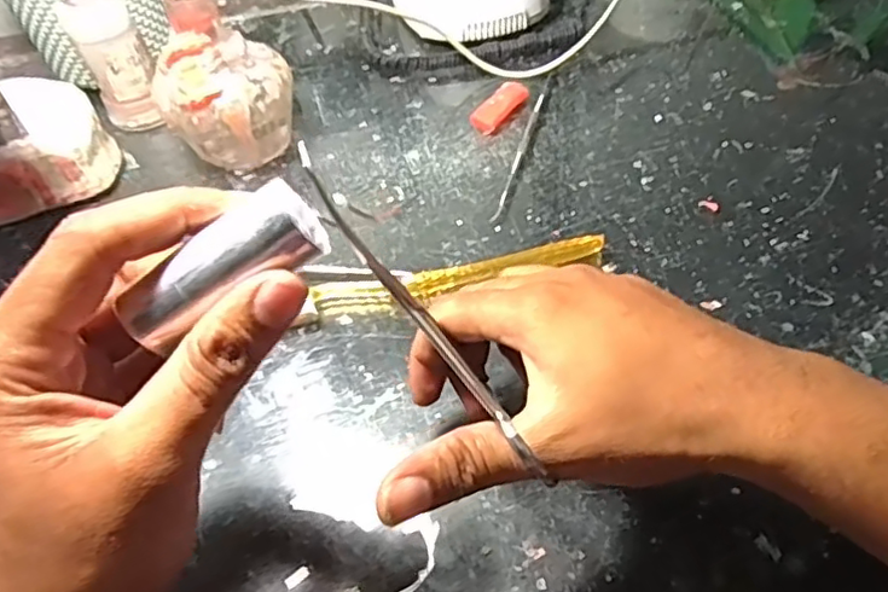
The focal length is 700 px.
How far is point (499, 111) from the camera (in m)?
0.45
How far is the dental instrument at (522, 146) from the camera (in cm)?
44.0
